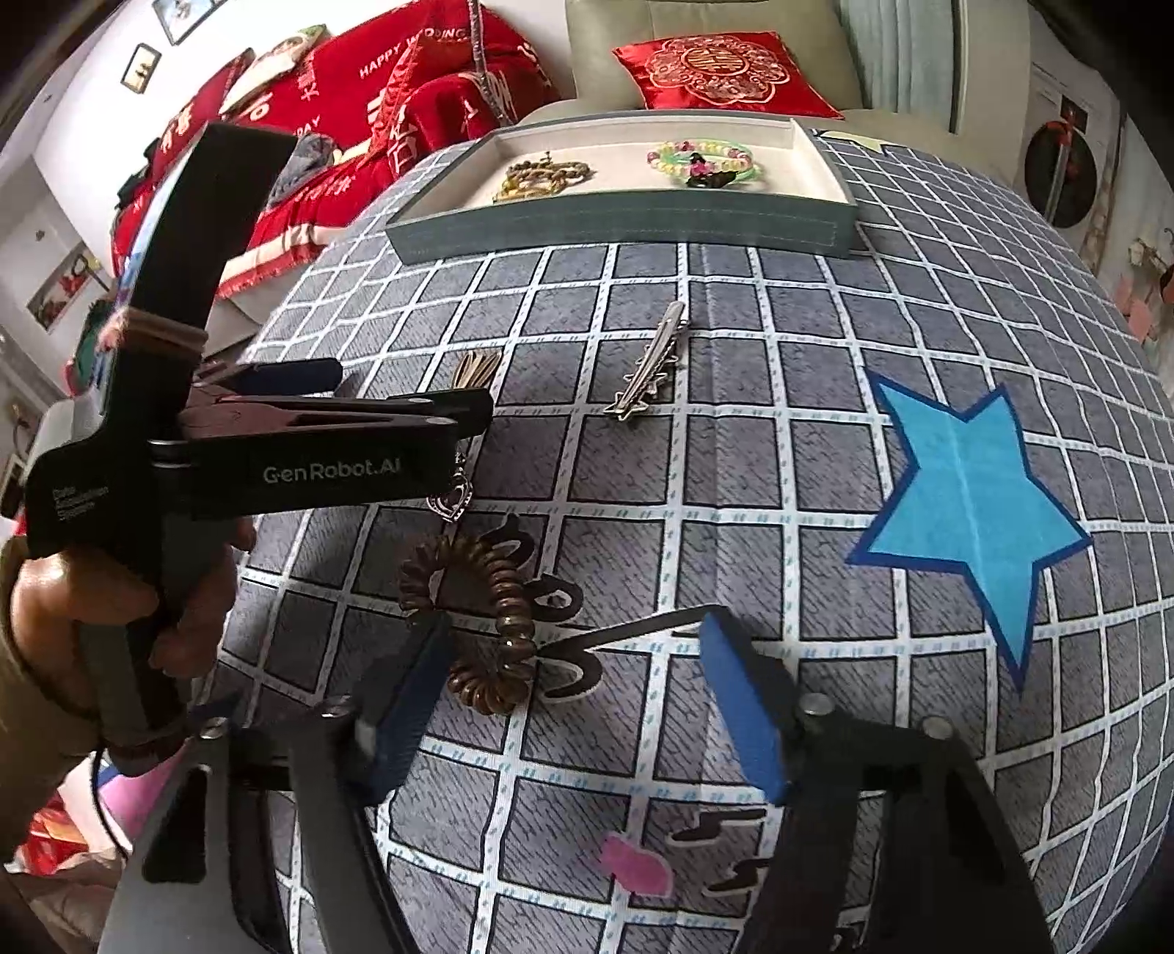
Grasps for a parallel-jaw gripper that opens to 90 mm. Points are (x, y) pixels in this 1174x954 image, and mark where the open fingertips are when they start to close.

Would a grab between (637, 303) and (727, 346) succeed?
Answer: Yes

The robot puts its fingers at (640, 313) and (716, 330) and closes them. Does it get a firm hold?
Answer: Yes

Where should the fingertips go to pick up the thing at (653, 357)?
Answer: [[612, 324], [735, 363]]

